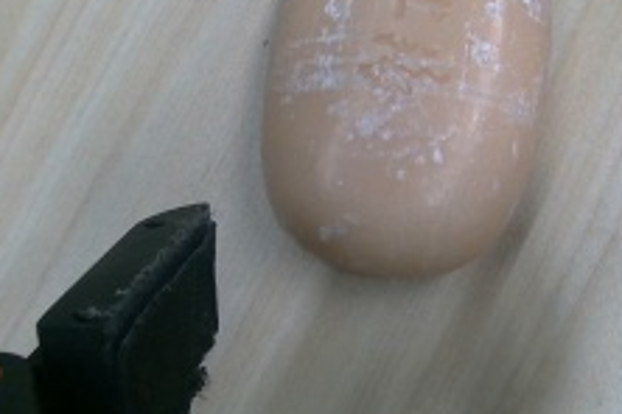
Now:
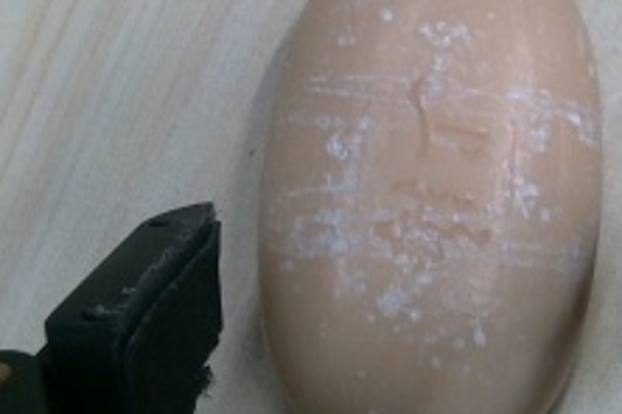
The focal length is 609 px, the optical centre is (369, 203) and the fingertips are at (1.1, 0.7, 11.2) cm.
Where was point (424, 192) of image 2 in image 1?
[399, 43]
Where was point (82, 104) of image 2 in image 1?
[129, 0]
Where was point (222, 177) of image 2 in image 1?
[240, 62]
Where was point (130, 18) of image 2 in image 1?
out of view
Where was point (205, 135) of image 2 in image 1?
[228, 29]
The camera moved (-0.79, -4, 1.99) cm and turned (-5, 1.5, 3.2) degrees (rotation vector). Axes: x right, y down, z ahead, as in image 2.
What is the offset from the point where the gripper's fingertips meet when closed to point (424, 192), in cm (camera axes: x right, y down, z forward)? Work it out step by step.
Same point in image 1: (399, 43)
Lens distortion: small
Without the rotation = (399, 43) rotated by (5, -1.5, -3.2) degrees = (373, -16)
Disparity in y = -16 - 192 = -208 px
Pixels from centre = -16 - 203 = -219 px
Depth = (focal length · move down - pixels from centre · move ahead) / disparity = (609 · (-4) - (-219) · 1.99) / (-208) = (-2436 - (-435.81)) / (-208) = -2000.19 / (-208) = 9.6 cm
Right of the camera = (x - centre x) · depth / focal length = (424 - 369) · 9.6 / 609 = 0.9 cm
Down from the camera = (y - centre y) · depth / focal length = (192 - 203) · 9.6 / 609 = -0.2 cm
From the fingertips = (right, down, depth) - fingertips = (0.9, -0.2, 9.6) - (1.1, 0.7, 11.2) = (-0.2, -0.9, -1.6) cm
Between the fingers? maybe
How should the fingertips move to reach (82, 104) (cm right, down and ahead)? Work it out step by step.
Same point in image 1: (129, 0)
Lens distortion: small
Without the rotation = (129, 0) rotated by (5, -1.5, -3.2) degrees = (89, -49)
Disparity in y = -49 - 104 = -153 px
Pixels from centre = -49 - 203 = -252 px
Depth = (focal length · move down - pixels from centre · move ahead) / disparity = (609 · (-4) - (-252) · 1.99) / (-153) = (-2436 - (-501.48)) / (-153) = -1934.52 / (-153) = 12.6 cm
Right of the camera = (x - centre x) · depth / focal length = (82 - 369) · 12.6 / 609 = -5.9 cm
Down from the camera = (y - centre y) · depth / focal length = (104 - 203) · 12.6 / 609 = -2.0 cm
From the fingertips = (right, down, depth) - fingertips = (-5.9, -2.0, 12.6) - (1.1, 0.7, 11.2) = (-7.0, -2.7, 1.4) cm
Between the fingers? no
